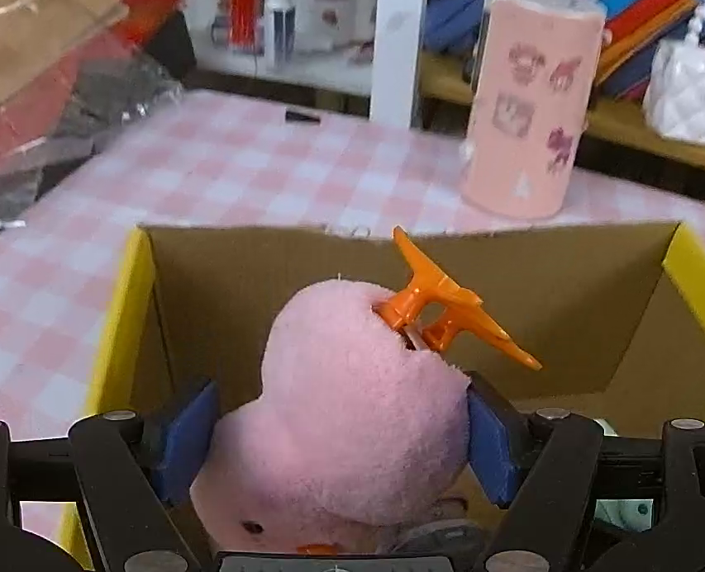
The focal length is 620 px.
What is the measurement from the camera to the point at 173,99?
464 mm

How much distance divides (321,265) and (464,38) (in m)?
0.39

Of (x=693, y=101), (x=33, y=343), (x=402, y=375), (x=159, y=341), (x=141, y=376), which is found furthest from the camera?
(x=693, y=101)

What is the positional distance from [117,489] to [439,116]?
53.5 cm

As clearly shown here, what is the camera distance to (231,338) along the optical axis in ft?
0.85

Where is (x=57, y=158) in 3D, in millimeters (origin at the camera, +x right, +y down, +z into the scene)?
(-219, -92, 414)

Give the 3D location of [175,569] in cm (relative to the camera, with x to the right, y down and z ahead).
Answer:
(-1.9, 3.2, 6.1)

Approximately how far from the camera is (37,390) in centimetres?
29.9

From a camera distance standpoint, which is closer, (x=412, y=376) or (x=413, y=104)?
(x=412, y=376)

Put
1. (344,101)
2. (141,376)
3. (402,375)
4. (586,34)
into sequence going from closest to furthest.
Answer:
(402,375) < (141,376) < (586,34) < (344,101)

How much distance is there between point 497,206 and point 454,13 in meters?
0.22

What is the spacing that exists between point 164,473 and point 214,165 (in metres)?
0.41

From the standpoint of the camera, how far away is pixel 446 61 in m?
0.55

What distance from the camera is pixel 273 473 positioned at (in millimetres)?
118

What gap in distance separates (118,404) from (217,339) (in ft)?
0.27

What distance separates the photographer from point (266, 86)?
0.63 m

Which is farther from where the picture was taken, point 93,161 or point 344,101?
point 344,101

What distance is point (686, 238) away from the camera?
24.2 centimetres

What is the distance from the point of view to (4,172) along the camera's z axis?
39.4cm

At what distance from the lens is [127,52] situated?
488 mm

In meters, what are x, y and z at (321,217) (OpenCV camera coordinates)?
(-0.022, -0.049, 0.436)

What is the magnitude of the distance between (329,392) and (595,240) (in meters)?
0.17

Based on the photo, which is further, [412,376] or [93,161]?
[93,161]
